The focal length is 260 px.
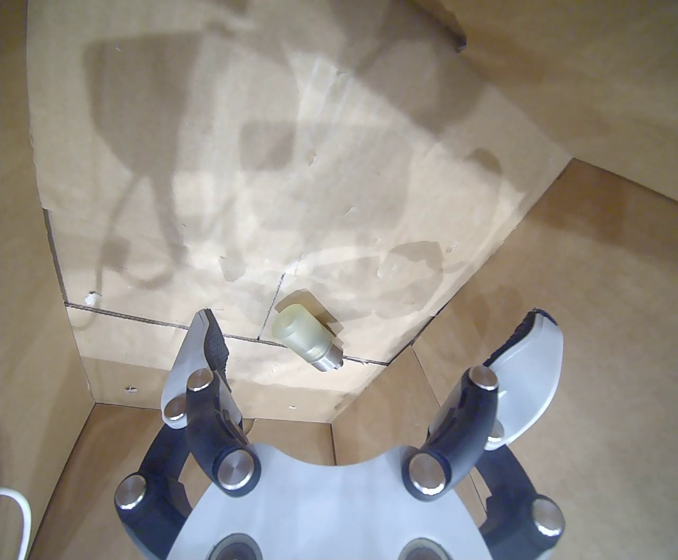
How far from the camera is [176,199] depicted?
4.35 inches

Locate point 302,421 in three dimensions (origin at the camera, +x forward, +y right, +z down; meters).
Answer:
(0.263, -0.034, 0.144)

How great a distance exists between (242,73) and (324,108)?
0.103 ft

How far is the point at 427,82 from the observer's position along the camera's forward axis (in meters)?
0.094

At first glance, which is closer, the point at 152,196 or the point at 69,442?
the point at 152,196

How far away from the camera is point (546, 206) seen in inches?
5.13

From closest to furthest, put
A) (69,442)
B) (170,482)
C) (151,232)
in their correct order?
(170,482), (151,232), (69,442)

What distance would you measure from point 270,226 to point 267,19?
77 millimetres

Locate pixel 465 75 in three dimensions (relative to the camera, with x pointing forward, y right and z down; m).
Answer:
(0.093, 0.051, -0.082)

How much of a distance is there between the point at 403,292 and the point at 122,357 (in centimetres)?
19.7

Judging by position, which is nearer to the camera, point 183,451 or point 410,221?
point 183,451

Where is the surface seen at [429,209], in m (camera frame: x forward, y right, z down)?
(0.128, 0.048, -0.037)

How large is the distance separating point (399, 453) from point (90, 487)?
0.232 meters

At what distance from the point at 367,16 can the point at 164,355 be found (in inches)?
8.38

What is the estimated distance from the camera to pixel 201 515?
53 millimetres

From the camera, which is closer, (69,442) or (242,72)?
(242,72)

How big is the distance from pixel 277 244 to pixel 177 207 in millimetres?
49

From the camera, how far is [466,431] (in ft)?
0.216

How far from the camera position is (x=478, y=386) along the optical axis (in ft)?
0.243

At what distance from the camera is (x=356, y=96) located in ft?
0.312

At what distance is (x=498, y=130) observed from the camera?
107mm

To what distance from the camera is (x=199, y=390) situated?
0.252 feet

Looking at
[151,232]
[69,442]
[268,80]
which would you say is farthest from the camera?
[69,442]
